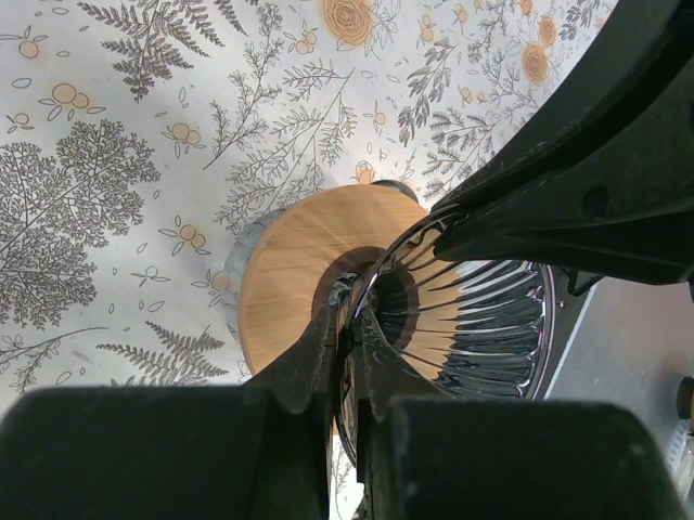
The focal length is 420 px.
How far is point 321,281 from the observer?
7.53 inches

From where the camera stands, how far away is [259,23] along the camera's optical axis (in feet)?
0.90

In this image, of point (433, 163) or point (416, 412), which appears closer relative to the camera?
point (416, 412)

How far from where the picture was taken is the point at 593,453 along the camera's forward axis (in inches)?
1.20

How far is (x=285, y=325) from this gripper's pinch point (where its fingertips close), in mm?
43

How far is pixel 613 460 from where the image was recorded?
0.03 meters

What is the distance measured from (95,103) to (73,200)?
0.06 metres

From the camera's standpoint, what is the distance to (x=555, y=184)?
0.11 meters

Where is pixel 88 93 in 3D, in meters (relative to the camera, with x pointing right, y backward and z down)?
(-0.142, -0.228, -0.093)

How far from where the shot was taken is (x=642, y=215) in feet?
0.26

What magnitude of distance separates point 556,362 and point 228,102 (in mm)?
420

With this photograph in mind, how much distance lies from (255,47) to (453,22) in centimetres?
18.8

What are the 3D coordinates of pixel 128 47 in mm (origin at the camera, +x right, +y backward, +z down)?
(-125, -237, -123)

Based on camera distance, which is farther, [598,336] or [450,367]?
[598,336]

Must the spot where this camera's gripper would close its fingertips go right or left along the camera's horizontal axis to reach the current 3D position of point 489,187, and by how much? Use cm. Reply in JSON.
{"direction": "right", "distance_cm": 4.6}

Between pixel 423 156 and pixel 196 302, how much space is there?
0.21 metres

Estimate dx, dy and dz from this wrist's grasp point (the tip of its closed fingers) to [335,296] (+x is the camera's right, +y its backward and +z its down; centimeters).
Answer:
(-0.4, -4.5, -0.4)

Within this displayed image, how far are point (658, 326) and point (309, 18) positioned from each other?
609 millimetres

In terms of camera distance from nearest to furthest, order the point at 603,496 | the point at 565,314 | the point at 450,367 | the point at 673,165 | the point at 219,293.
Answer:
the point at 603,496
the point at 673,165
the point at 450,367
the point at 219,293
the point at 565,314

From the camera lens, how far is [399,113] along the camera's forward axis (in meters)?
0.34

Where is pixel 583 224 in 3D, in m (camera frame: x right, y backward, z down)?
(0.055, -0.098, -0.009)

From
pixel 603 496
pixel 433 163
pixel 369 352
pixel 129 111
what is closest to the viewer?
pixel 603 496

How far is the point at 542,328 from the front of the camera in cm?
20.0

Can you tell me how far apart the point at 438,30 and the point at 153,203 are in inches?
10.70

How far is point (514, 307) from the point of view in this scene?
19.9 centimetres

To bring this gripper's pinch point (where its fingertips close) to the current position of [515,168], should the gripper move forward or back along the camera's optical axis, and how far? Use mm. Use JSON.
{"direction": "back", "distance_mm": 28}

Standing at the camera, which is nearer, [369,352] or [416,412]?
[416,412]
